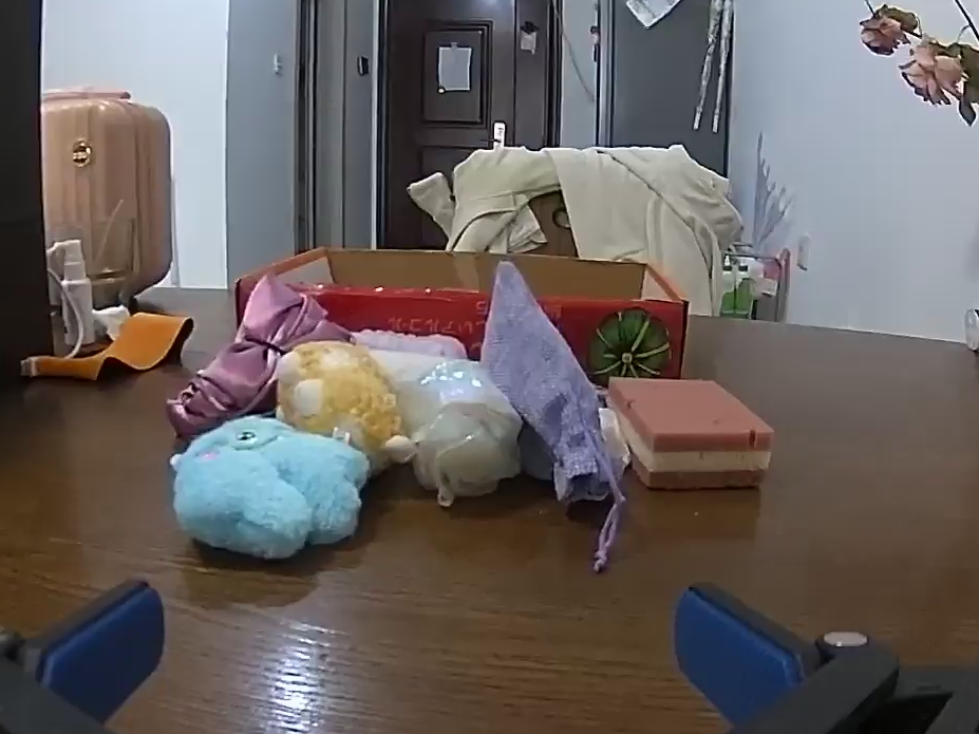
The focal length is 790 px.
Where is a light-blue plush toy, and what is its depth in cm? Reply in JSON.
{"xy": [258, 487], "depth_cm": 31.8}
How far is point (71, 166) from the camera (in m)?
0.75
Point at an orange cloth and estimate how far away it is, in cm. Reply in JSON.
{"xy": [152, 339], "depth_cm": 62.3}
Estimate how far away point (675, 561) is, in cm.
32.1
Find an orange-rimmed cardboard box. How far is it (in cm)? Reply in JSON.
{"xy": [621, 315], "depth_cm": 52.4}
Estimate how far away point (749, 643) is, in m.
0.10
